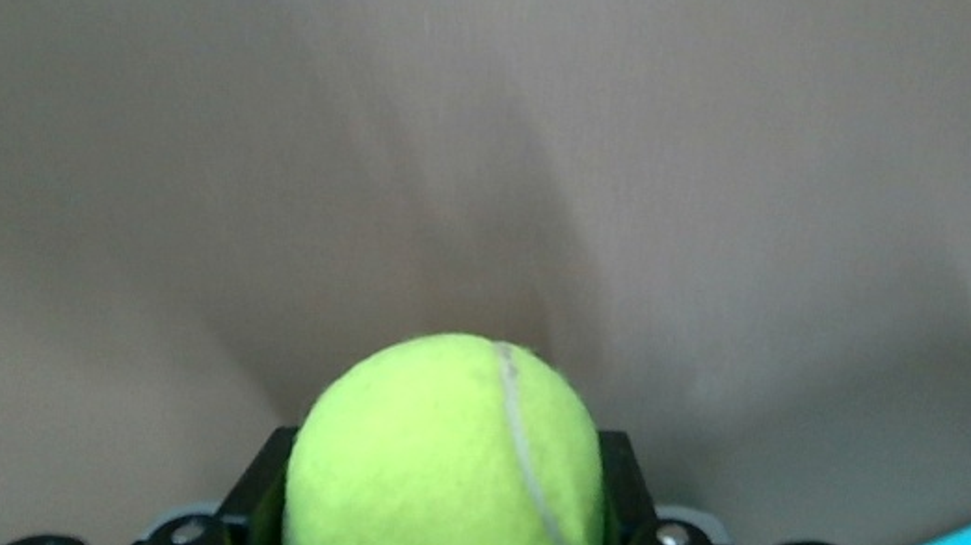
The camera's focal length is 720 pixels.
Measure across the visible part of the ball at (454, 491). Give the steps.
True span ≈ 5.7 cm
Endpoints: (285, 491), (601, 491)
Apparent span = 601 - 285 = 316 px
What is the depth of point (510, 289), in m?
0.173
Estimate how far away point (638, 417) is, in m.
0.177
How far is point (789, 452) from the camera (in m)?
0.178
